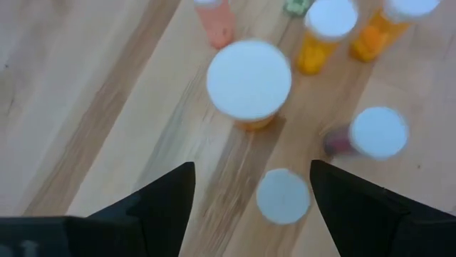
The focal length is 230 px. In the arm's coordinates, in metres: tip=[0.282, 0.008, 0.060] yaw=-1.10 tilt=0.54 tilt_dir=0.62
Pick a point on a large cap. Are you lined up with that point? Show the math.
Large cap: pixel (249, 78)
Where the gripper would land: (251, 172)
Gap right in the image ≈ 0.000 m
Gap up in the image ≈ 0.049 m
Image right, in the arm's axes = (cos(yaw), sin(yaw)) = (cos(-1.10), sin(-1.10)) = (0.454, -0.891)
Image up, in the arm's axes = (-sin(yaw), cos(yaw)) = (0.891, 0.454)
Move = gap right × image right + gap up × image up = 0.000 × (0.454, -0.891) + 0.049 × (0.891, 0.454) = (0.044, 0.022) m
New position = tip + move = (0.282, 0.008) + (0.044, 0.022) = (0.326, 0.030) m
Distance to move = √(0.044² + 0.022²) = 0.049 m
Lined up (within 0.02 m)? 0.049 ≥ 0.02, so no
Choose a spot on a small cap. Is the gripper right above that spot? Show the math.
Small cap: pixel (283, 196)
Where the gripper would land: (251, 172)
Gap right in the image ≈ 0.016 m
Gap up in the image ≈ -0.012 m
Image right, in the arm's axes = (cos(yaw), sin(yaw)) = (cos(-1.10), sin(-1.10)) = (0.454, -0.891)
Image up, in the arm's axes = (-sin(yaw), cos(yaw)) = (0.891, 0.454)
Move = gap right × image right + gap up × image up = 0.016 × (0.454, -0.891) + (-0.012) × (0.891, 0.454) = (-0.003, -0.020) m
New position = tip + move = (0.282, 0.008) + (-0.003, -0.020) = (0.279, -0.012) m
Distance to move = √((-0.003)² + (-0.020)²) = 0.02022 m
Lined up (within 0.02 m)? 0.02022 ≥ 0.02, so no
